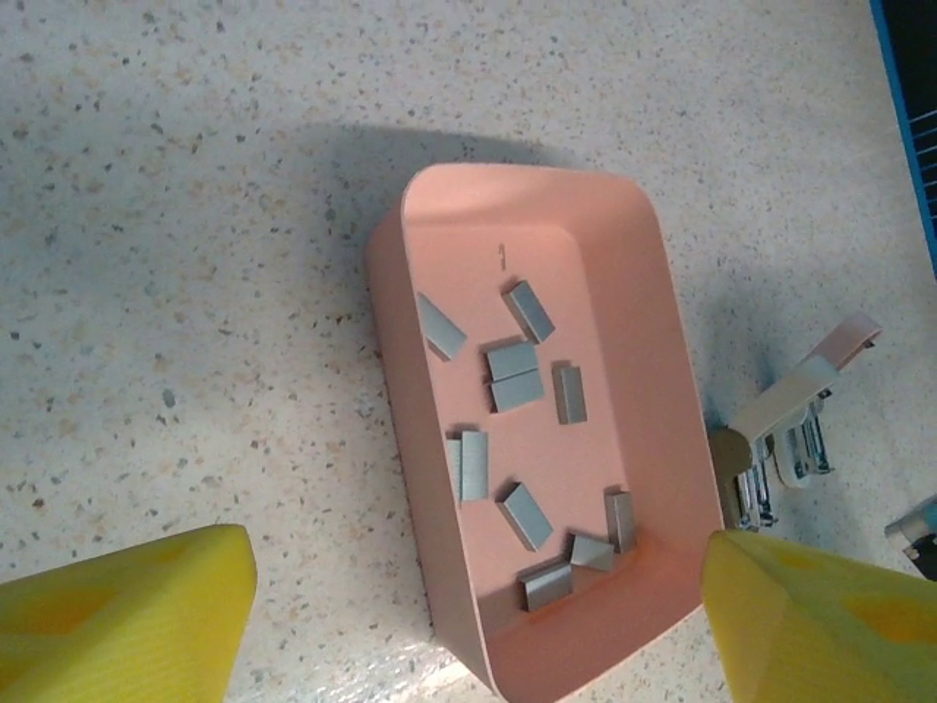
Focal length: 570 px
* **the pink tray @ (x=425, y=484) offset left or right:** 1.7 centimeters left
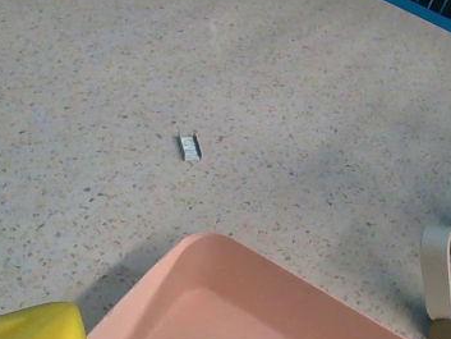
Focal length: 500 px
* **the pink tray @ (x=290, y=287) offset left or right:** 0.3 centimeters right
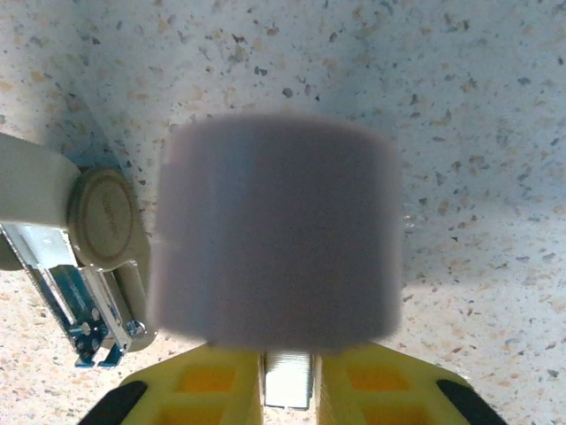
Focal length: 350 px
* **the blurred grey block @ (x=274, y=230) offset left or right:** 0.3 centimeters left
